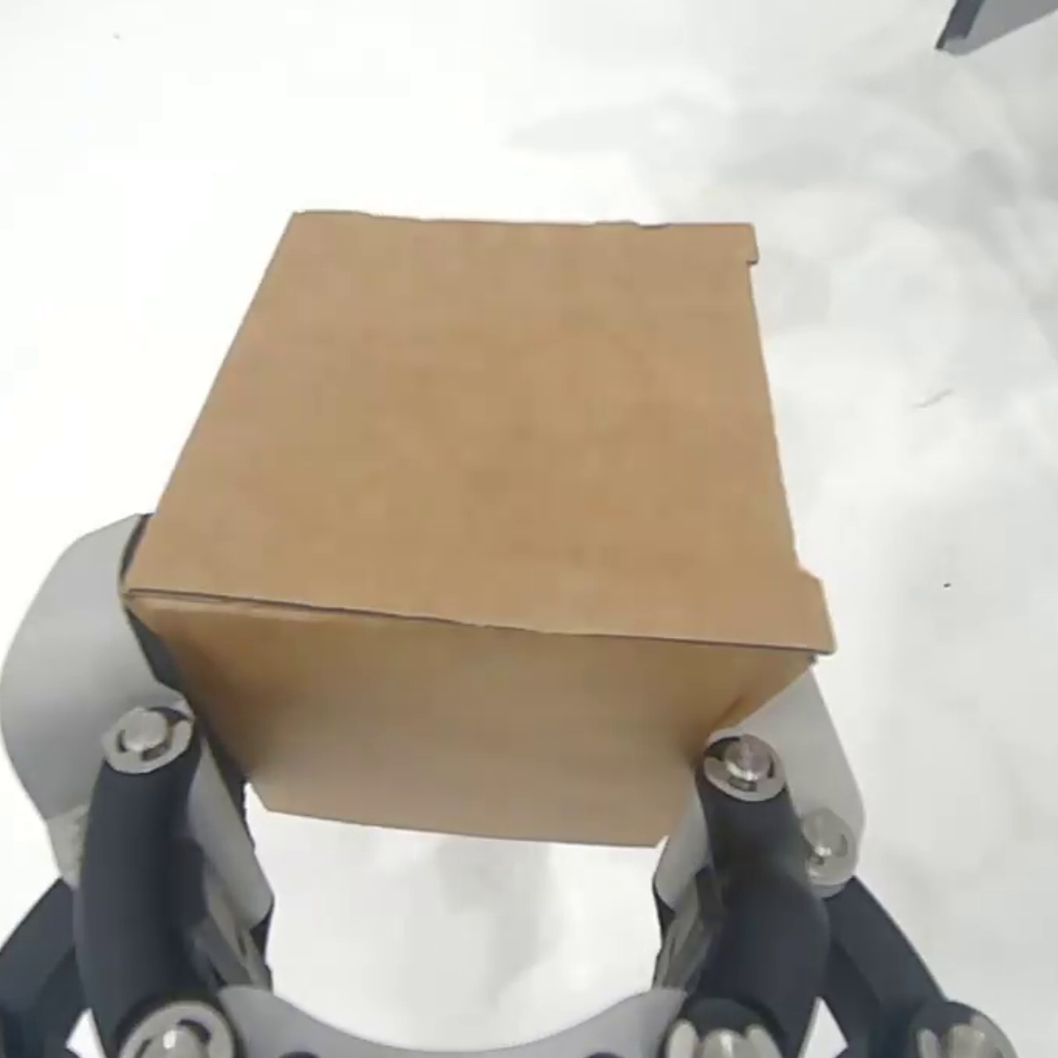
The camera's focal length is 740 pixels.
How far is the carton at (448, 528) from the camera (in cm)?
8.6
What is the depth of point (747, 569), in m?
0.082
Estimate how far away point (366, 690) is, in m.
0.092
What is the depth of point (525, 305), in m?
0.110
